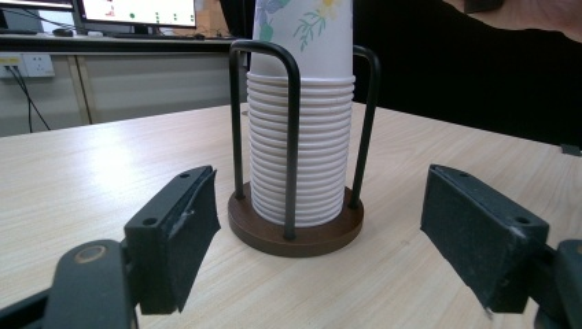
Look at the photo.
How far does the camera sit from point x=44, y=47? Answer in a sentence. The range from the camera to point x=44, y=47 is 47.1 in.
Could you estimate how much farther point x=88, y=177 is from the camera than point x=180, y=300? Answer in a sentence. The extra depth of point x=88, y=177 over point x=180, y=300 is 8.5 in.
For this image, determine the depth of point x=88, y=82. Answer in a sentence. The depth of point x=88, y=82 is 53.7 in.
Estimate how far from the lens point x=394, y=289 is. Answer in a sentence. In this image, the depth of point x=394, y=289 is roughly 6.9 in.
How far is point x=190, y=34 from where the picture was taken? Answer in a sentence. Point x=190, y=34 sits 72.7 in from the camera.
